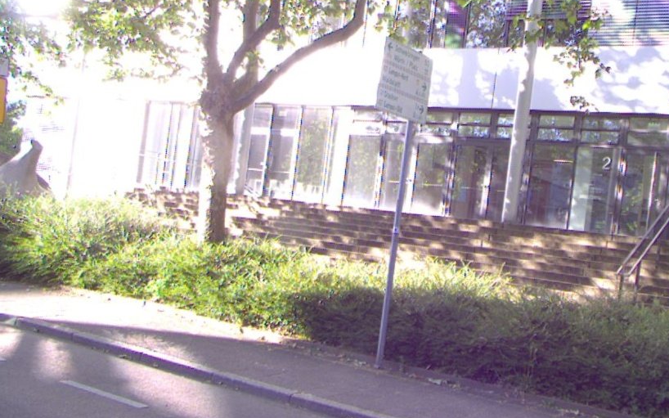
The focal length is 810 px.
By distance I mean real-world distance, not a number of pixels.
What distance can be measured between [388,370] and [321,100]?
18.0 m

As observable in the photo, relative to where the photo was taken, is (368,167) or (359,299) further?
(368,167)

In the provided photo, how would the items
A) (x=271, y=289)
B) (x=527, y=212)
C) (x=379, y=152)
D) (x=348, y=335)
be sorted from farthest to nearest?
(x=379, y=152) > (x=527, y=212) > (x=271, y=289) > (x=348, y=335)

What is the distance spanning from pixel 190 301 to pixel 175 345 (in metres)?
1.90

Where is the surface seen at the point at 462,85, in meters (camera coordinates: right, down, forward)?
(3.77, -3.46, 23.48)

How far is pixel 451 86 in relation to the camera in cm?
2361

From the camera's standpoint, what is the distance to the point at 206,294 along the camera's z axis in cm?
1116

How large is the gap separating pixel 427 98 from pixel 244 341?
145 inches

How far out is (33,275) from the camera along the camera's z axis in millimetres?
13019

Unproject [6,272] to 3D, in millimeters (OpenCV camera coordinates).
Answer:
(-5257, 995, 13295)

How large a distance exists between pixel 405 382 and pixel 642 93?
14627 mm

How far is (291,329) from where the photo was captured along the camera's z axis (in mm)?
10314

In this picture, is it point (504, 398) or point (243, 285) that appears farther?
point (243, 285)

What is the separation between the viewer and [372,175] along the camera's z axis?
2679 cm

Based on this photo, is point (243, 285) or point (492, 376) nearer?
point (492, 376)

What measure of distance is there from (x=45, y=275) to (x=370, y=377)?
6393mm

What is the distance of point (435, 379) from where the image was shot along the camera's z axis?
8907 mm

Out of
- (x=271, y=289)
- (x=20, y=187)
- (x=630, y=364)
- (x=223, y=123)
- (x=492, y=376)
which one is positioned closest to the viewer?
(x=630, y=364)

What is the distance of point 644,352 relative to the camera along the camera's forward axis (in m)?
8.02

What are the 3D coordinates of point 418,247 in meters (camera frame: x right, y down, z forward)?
(1.86, 0.81, 17.69)

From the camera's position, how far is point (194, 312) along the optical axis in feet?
37.0

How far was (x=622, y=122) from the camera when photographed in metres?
21.0

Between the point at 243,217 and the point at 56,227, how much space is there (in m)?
8.32
